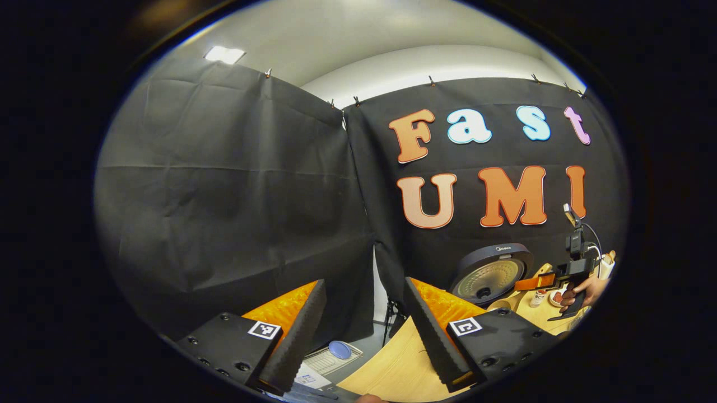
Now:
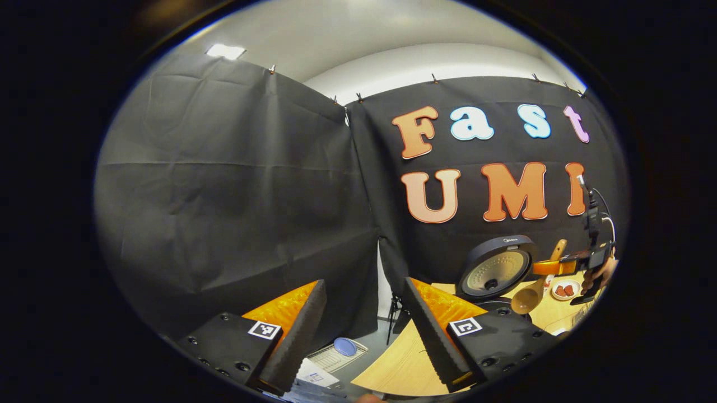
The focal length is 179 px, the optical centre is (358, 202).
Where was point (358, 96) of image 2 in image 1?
[355, 99]
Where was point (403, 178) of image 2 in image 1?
[399, 182]
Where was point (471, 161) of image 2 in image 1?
[468, 165]
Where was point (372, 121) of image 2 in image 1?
[369, 125]
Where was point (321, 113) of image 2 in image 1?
[317, 117]
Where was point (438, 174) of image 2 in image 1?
[434, 179]
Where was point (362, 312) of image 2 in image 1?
[358, 316]
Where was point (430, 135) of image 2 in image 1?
[426, 139]
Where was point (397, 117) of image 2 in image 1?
[394, 121]
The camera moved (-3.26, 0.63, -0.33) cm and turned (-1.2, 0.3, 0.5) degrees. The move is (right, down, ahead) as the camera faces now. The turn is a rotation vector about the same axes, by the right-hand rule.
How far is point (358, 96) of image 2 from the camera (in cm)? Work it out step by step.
Match in image 1: (355, 99)
Lens distortion: too large to triangulate
Estimated depth ≈ 113.0 cm
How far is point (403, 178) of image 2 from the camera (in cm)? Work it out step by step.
Match in image 1: (399, 182)
Lens distortion: small
With the camera's turn undone = (399, 182) rotated by (1.2, -0.3, -0.5) degrees = (398, 178)
Shift in x = 398 - 403 = -5 px, too small to triangulate
Estimated depth ≈ 101.3 cm
